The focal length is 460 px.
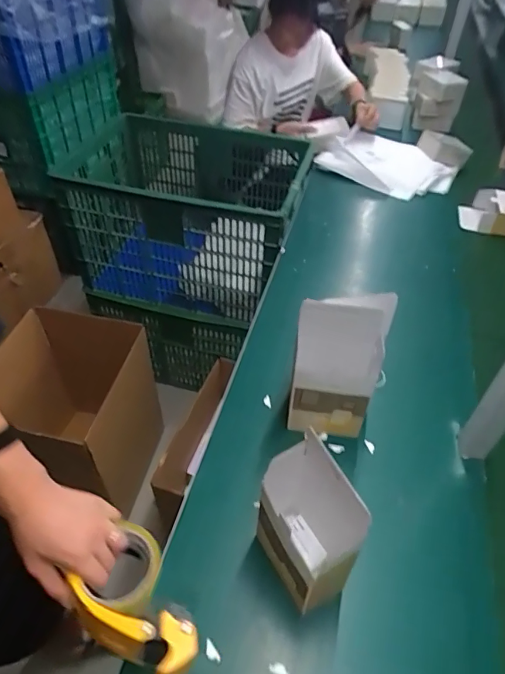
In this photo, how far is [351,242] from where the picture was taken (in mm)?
1234

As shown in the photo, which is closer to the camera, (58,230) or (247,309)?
(247,309)

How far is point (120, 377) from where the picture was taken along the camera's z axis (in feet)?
4.45

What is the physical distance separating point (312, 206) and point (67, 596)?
42.49 inches

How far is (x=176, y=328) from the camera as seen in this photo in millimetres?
1460

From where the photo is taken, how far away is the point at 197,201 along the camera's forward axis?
3.724ft

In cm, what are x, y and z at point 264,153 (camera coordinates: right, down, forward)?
(3.6, -54.4, 136.4)

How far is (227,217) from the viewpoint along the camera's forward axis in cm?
113.9

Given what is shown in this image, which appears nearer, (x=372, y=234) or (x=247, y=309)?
(x=372, y=234)

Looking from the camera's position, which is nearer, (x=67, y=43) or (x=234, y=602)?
(x=234, y=602)

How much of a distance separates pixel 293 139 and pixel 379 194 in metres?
0.31

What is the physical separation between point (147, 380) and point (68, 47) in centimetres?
123.4

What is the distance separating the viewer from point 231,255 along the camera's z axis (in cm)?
122.8

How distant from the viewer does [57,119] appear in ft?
5.49

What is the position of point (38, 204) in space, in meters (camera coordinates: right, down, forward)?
(-0.791, -0.490, 1.700)

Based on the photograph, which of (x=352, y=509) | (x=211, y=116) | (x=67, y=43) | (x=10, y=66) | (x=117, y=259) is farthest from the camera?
(x=211, y=116)

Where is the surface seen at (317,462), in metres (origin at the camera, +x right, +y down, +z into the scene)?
(0.083, 0.160, 0.590)

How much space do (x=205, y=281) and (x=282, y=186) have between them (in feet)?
1.33

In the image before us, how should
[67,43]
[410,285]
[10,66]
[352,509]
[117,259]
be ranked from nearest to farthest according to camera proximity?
[352,509] < [410,285] < [117,259] < [10,66] < [67,43]

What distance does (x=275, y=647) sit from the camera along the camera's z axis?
22.17 inches

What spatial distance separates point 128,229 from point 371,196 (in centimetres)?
69.5

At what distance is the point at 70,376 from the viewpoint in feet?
4.56

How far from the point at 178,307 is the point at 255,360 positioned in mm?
581
